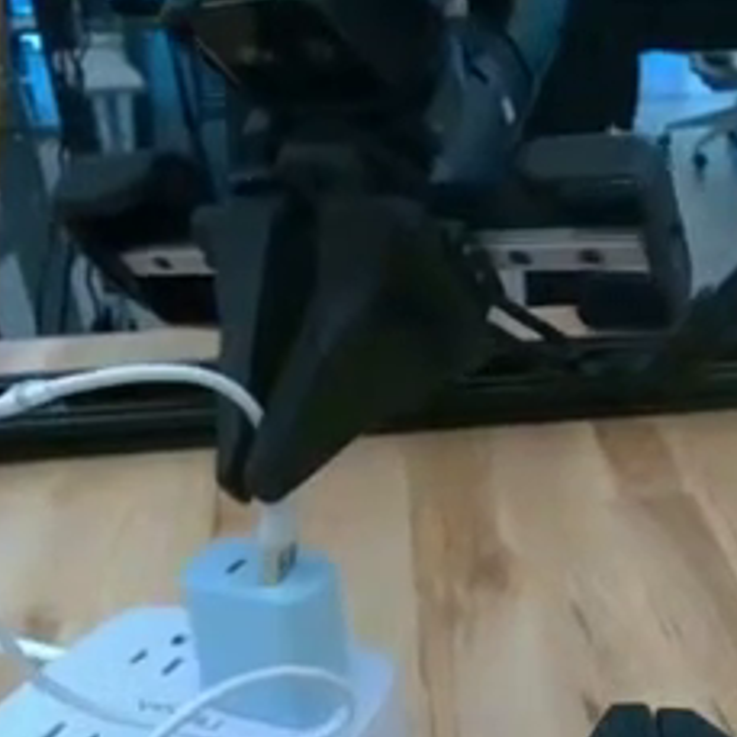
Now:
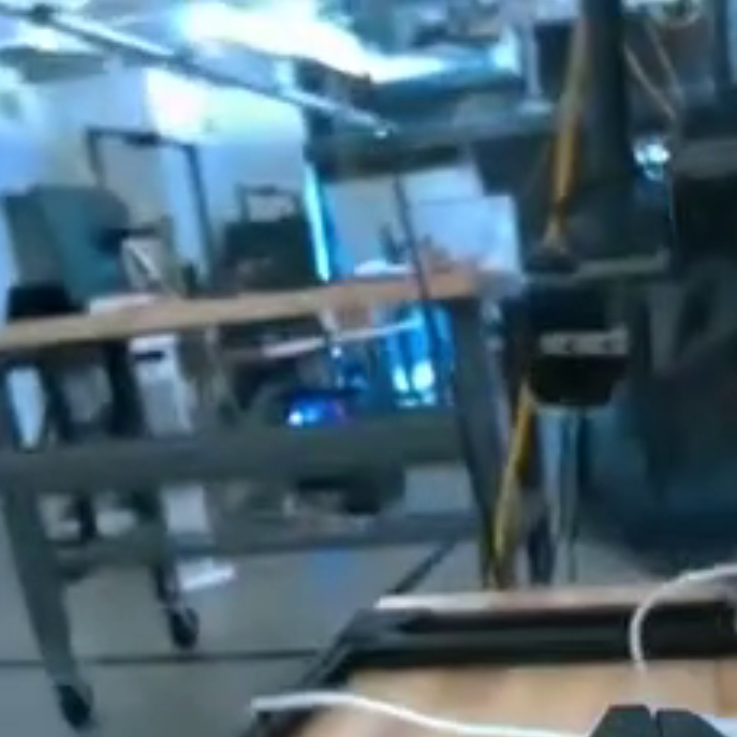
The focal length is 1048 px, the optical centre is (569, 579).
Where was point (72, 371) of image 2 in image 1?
out of view
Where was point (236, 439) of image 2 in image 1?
out of view
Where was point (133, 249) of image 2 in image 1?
out of view
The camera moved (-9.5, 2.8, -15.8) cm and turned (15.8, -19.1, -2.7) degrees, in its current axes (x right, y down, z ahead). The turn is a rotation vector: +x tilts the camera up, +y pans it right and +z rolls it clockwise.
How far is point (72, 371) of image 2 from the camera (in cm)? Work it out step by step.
In image 1: out of view, so can't triangulate
Depth ≈ 263.2 cm
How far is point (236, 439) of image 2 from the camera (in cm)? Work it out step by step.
In image 1: out of view, so can't triangulate
Depth ≈ 260.1 cm
